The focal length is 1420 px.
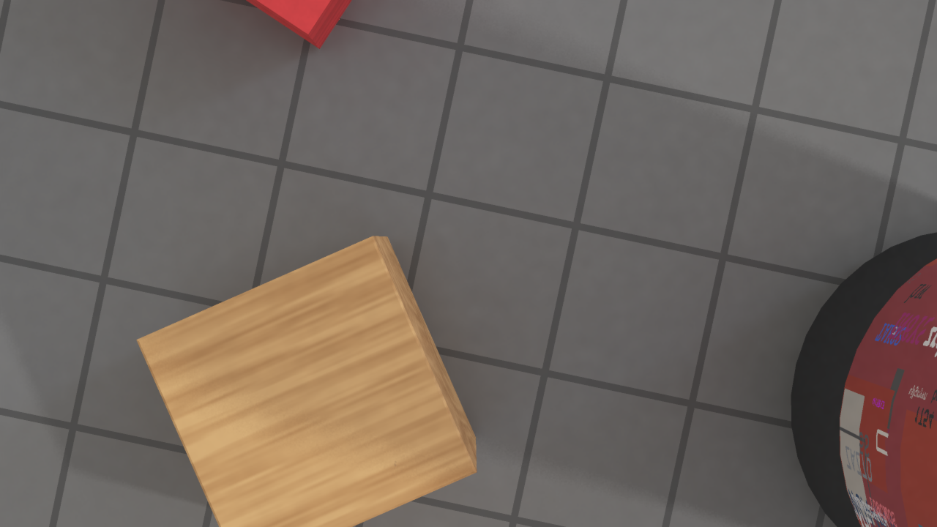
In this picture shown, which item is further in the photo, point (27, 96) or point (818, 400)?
point (27, 96)

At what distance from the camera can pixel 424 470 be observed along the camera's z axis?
256 mm

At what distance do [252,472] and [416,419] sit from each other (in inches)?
1.23

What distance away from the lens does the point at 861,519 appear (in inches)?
10.21

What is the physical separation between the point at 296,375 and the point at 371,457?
20 millimetres

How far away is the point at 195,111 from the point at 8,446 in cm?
8.2

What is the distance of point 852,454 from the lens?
0.832 ft

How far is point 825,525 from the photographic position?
30.2 cm

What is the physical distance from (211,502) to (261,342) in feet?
0.099

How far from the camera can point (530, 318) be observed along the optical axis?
0.302 m

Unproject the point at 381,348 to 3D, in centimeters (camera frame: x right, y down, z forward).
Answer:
(-1.6, 1.5, 25.5)

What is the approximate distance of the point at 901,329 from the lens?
0.244 m

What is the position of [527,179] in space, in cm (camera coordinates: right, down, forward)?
(1.2, -1.8, 30.1)

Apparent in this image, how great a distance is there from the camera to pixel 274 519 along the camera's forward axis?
10.07 inches

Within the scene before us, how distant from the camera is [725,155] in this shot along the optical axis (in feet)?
0.988

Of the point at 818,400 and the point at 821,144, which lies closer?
the point at 818,400

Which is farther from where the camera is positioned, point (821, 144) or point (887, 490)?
point (821, 144)
